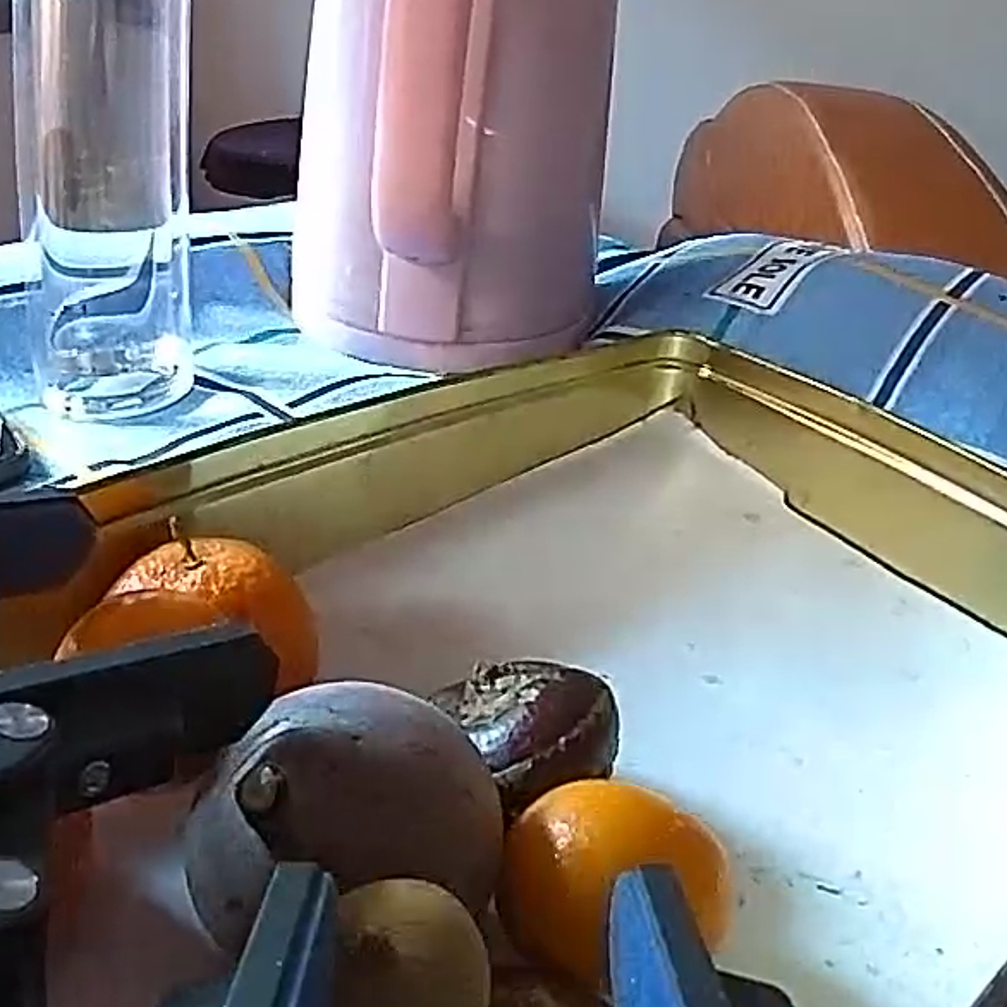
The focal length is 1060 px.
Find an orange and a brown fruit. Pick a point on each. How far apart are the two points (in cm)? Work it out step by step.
Orange: pixel (583, 837), depth ~ 16.5 cm
Brown fruit: pixel (353, 775), depth ~ 15.1 cm
Offset in the image plane ~ 3.7 cm
Depth offset = 16.5 - 15.1 = 1.4 cm
Total distance = sqrt(offset in the image plane**2 + depth offset**2) = sqrt(3.7**2 + 1.4**2) = 4.0 cm
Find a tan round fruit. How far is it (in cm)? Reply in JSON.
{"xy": [411, 970], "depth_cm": 11.8}
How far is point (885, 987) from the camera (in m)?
0.179
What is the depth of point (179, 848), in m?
0.197
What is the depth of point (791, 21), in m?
2.050
